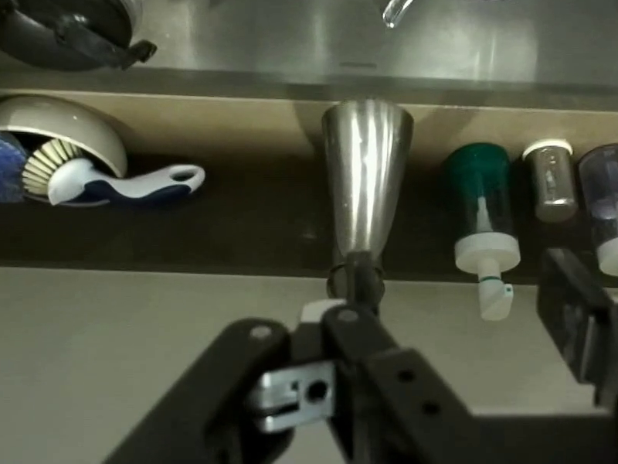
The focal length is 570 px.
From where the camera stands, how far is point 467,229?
51.6cm

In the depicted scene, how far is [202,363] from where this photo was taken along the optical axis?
0.110m

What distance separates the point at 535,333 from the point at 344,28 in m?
0.361

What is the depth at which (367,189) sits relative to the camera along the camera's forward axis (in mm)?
295

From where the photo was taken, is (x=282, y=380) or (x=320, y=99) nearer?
(x=282, y=380)

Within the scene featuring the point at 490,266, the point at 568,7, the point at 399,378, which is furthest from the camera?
the point at 568,7

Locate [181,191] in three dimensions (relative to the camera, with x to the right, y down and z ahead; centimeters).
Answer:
(-12.3, -4.0, 56.6)

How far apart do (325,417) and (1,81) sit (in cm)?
51.9

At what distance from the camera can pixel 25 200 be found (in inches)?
24.55

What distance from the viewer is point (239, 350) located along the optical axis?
11.3cm

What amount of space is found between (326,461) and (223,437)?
18.42 inches

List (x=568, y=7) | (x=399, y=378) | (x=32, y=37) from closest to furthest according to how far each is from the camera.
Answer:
(x=399, y=378)
(x=32, y=37)
(x=568, y=7)

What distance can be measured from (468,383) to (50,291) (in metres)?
0.429

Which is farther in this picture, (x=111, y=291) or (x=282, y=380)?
(x=111, y=291)

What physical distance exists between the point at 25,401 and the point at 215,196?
263 mm

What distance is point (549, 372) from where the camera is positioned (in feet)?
1.776

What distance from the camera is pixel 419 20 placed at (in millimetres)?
556

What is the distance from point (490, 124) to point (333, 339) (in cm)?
44.5

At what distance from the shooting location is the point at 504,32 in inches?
21.52

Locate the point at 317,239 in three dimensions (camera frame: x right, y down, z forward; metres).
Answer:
(0.009, 0.008, 0.596)

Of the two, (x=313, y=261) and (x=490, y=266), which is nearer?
(x=490, y=266)

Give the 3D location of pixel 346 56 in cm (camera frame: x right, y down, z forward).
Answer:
(3.7, -16.9, 54.4)

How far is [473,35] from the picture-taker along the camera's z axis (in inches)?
21.52
